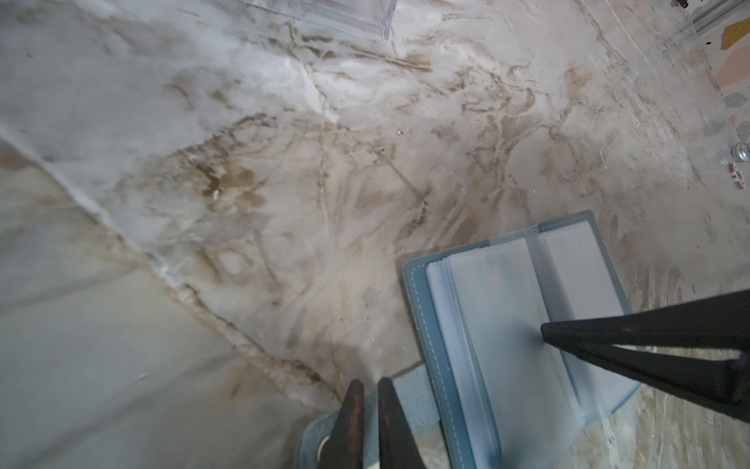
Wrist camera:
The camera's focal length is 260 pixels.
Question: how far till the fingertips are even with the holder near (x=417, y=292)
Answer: Roughly 3.2 cm.

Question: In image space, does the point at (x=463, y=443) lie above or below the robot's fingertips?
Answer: The point at (x=463, y=443) appears below the robot's fingertips in the photo.

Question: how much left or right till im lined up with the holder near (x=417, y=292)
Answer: Looks like 2.1 cm right.

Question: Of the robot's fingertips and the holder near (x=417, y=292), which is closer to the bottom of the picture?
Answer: The robot's fingertips are nearer the bottom of the picture than the holder near (x=417, y=292).

